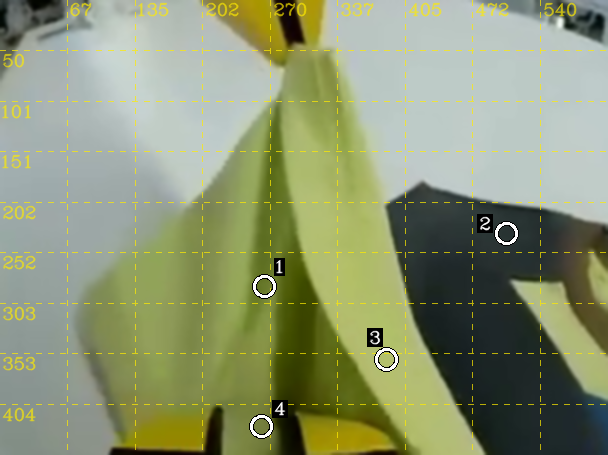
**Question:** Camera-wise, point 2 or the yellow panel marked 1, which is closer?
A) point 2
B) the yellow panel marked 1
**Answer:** B) the yellow panel marked 1

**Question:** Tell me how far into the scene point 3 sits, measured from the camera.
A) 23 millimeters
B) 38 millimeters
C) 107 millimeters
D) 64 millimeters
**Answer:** C) 107 millimeters

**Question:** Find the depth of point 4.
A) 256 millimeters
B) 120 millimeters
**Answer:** B) 120 millimeters

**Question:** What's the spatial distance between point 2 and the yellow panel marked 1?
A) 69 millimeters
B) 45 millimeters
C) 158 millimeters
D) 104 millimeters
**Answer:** C) 158 millimeters

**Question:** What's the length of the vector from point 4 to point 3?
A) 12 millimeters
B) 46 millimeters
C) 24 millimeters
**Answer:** B) 46 millimeters

